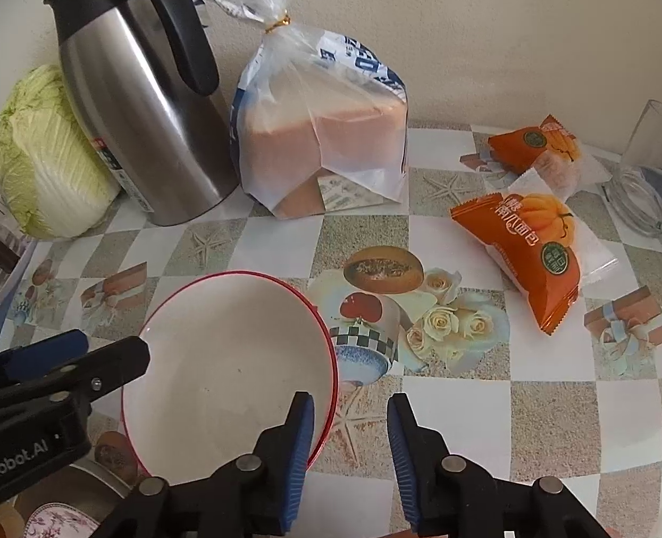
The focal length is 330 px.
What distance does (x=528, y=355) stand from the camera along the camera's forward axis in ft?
0.556

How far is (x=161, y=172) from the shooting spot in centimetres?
24.4

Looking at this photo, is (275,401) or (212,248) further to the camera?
(212,248)

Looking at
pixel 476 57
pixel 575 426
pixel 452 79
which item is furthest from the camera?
pixel 452 79

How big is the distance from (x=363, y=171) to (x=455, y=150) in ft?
0.433

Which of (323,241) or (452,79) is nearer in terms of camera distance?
(323,241)

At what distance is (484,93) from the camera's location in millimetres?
277

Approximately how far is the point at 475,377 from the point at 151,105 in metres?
0.294

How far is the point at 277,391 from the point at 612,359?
0.227 metres

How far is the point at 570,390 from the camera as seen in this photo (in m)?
0.151

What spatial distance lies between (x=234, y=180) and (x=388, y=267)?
0.177 meters

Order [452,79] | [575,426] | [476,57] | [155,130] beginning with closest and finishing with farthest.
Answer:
1. [575,426]
2. [155,130]
3. [476,57]
4. [452,79]

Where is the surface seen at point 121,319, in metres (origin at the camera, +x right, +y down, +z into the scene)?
(-0.180, 0.037, 0.236)

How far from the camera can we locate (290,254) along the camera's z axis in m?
0.239

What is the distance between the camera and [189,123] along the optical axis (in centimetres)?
23.1

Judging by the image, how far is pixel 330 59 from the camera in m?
0.174

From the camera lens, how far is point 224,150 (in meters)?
0.276

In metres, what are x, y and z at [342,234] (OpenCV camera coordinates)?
(0.009, -0.025, 0.243)

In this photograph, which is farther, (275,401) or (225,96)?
(225,96)

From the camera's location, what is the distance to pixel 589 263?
0.165 meters

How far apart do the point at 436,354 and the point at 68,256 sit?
0.413 meters

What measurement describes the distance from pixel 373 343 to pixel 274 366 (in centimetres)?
6.2

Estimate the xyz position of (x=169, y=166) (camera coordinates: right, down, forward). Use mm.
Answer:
(-135, -90, 243)
